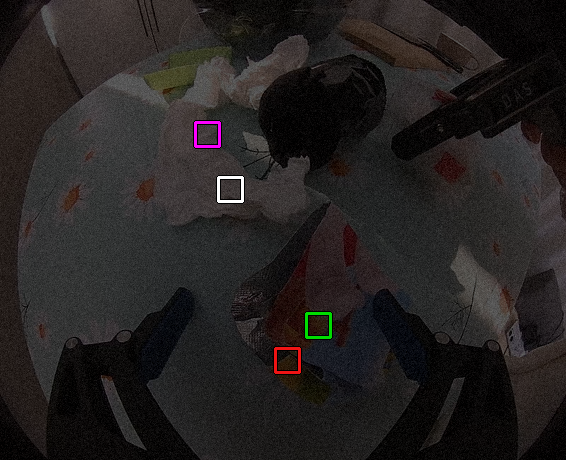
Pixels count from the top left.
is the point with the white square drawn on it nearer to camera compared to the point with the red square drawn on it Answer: no
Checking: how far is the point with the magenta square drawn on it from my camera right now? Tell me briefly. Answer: 13.7 cm.
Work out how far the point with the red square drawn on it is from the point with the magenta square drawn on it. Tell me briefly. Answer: About 14.7 cm, straight-line.
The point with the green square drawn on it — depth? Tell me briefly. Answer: 9.4 cm.
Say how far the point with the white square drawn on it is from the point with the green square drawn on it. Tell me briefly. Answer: approx 9.3 cm
